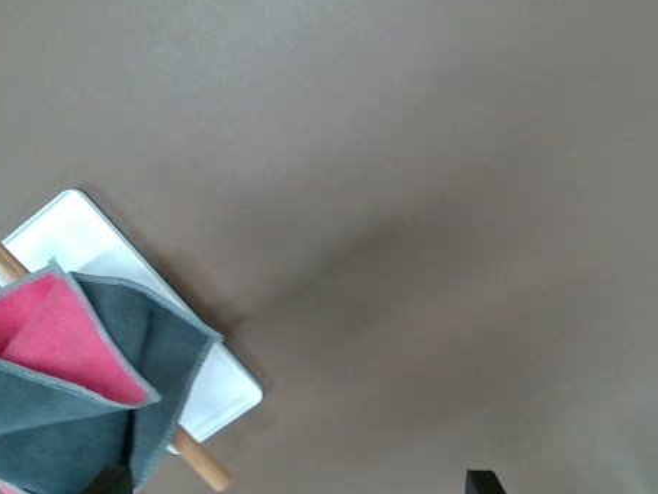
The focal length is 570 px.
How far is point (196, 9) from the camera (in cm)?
41.0
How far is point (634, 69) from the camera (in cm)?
43.7
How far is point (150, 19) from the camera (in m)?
0.411
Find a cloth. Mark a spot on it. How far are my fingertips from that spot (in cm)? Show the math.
Where the fingertips would meet: at (301, 480), depth ≈ 16.4 cm
Cloth: at (63, 377), depth ≈ 33.6 cm
Forward = object depth - fingertip depth = 33.6 - 16.4 = 17.2 cm
Right of the fingertips ≈ -15.4 cm
Down from the fingertips ≈ 0.3 cm
Total distance = √(forward² + right² + down²) = √(17.2² + (-15.4)² + 0.3²) = 23.1 cm
